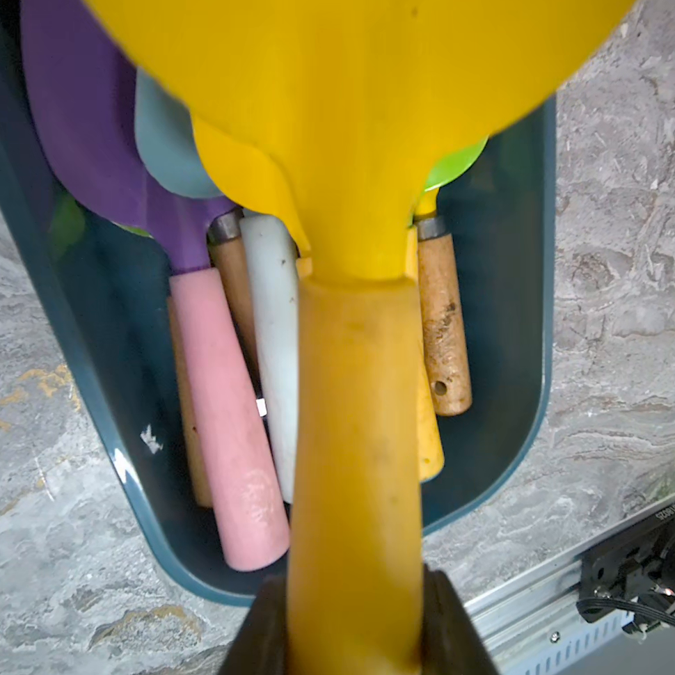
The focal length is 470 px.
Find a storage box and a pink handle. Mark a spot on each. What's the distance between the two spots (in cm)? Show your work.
Storage box: at (526, 332), depth ≈ 19.4 cm
Pink handle: at (232, 421), depth ≈ 16.1 cm
Offset in the image plane ≈ 11.7 cm
Depth offset = 19.4 − 16.1 = 3.3 cm
Total distance = √(offset in the image plane² + depth offset²) = √(11.7² + 3.3²) = 12.2 cm
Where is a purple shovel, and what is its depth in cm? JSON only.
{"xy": [77, 116], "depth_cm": 13.2}
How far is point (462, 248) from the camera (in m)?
0.209
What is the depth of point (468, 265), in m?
0.209
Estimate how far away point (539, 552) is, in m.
0.344
